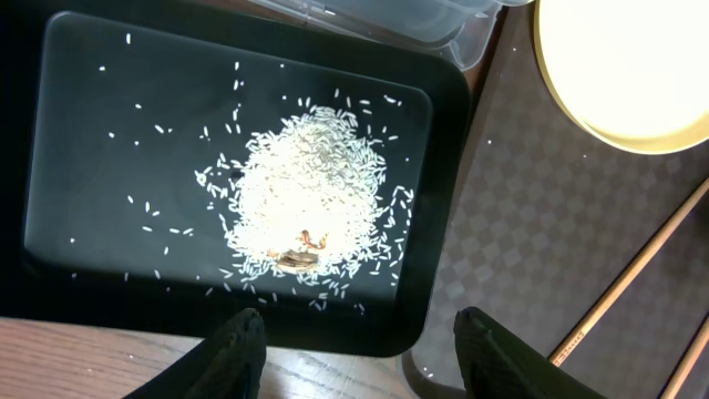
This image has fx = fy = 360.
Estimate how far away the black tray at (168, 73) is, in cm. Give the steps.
True size ≈ 27.1 cm
Edges: (8, 149), (449, 198)
Size in pixels = sqrt((449 - 8)^2 + (198 - 149)^2) = 444 px
Distance from the camera = focal length * true size / size in pixels = 360 * 27.1 / 444 = 22.0 cm
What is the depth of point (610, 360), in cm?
29.1
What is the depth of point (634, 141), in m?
0.264
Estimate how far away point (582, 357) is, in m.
0.287
